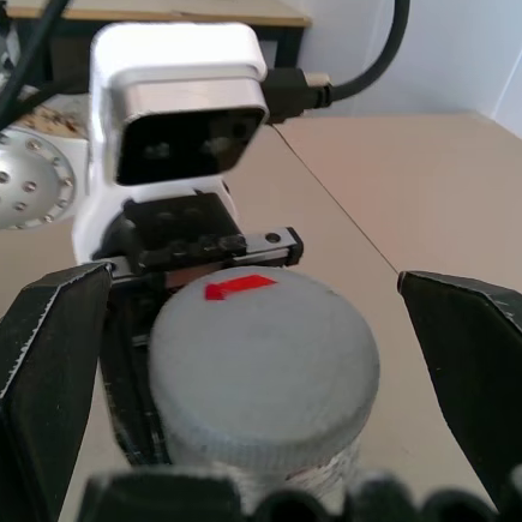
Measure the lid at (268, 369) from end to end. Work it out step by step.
Physical size ≈ 4.5 cm
Opposite edges: (150, 369), (378, 369)
Size in pixels = 378 − 150 = 228 px
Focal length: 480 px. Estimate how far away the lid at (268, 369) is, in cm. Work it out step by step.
Distance from the camera = focal length × physical size / size in pixels = 480 × 4.5 / 228 = 9.5 cm
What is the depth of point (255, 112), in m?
0.13
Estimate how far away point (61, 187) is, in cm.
21.9
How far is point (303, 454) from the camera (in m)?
0.08
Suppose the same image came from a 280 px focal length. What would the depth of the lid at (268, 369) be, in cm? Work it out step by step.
Distance from the camera = focal length × physical size / size in pixels = 280 × 4.5 / 228 = 5.5 cm
